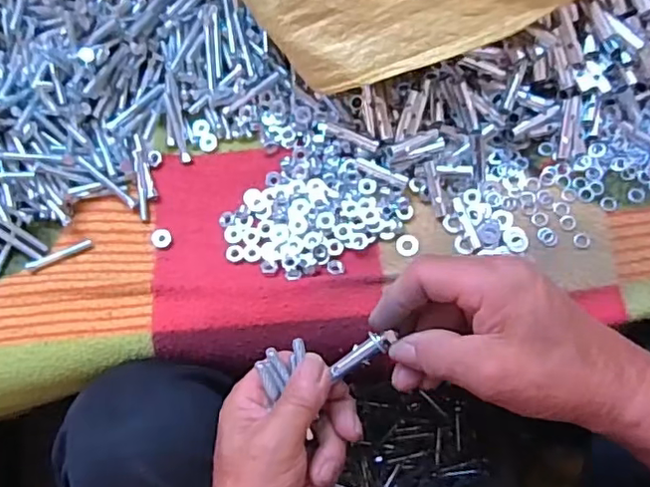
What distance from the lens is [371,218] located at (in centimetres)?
46.4

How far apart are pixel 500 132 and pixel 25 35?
0.399 metres

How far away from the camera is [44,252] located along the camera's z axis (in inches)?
18.95

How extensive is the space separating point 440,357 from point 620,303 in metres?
0.192

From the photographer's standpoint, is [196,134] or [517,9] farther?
[196,134]

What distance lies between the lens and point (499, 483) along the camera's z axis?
694 mm

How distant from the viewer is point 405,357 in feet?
1.129

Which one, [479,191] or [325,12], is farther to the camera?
[479,191]

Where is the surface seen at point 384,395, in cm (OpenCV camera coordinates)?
(7.5, 19.3, 71.4)

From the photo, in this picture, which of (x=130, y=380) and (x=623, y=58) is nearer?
(x=130, y=380)

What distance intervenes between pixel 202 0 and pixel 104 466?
0.379 m

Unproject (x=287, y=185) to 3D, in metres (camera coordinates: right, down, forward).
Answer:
(-0.032, -0.045, 0.479)

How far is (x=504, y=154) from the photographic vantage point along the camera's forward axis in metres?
0.486

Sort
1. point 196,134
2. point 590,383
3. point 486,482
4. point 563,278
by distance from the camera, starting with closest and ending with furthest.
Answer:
point 590,383 < point 563,278 < point 196,134 < point 486,482

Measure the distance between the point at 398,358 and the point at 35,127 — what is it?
34.9 cm

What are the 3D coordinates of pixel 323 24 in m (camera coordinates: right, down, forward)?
(-0.002, -0.147, 0.416)

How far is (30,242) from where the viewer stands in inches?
18.85

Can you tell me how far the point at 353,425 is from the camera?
35.9 cm

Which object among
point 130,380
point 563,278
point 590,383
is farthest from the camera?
point 563,278

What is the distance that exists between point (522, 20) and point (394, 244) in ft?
0.588

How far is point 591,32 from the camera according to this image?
461 mm

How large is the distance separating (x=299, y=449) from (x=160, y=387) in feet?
0.394

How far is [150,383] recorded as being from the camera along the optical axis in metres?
0.401
